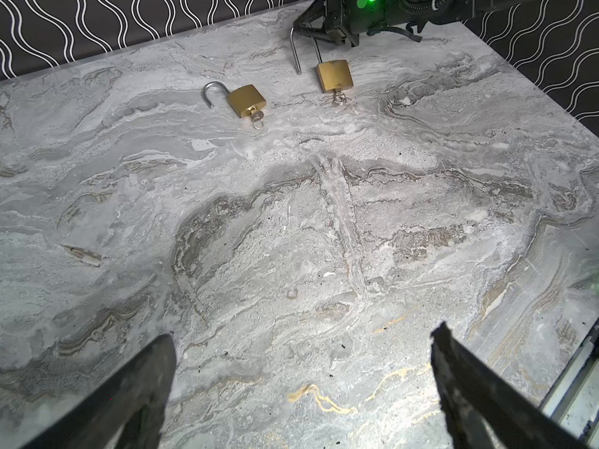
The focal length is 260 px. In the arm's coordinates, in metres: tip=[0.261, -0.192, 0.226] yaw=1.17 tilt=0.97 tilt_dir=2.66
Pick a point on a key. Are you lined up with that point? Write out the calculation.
Key: pixel (338, 97)
Where the gripper would land if it went straight down: (281, 351)
Offset right in the image ≈ 0.088 m
Offset up in the image ≈ 0.364 m
Image right, in the arm's axes = (cos(yaw), sin(yaw)) = (cos(1.17), sin(1.17)) = (0.390, 0.921)
Image up, in the arm's axes = (-sin(yaw), cos(yaw)) = (-0.921, 0.390)
Move = offset right * image right + offset up * image up = 0.088 * (0.390, 0.921) + 0.364 * (-0.921, 0.390) = (-0.301, 0.223) m
New position = tip + move = (0.261, -0.192) + (-0.301, 0.223) = (-0.040, 0.031) m
Distance to move = sqrt((-0.301)^2 + 0.223^2) = 0.375 m
Lined up (within 0.02 m)? 0.375 >= 0.02, so no
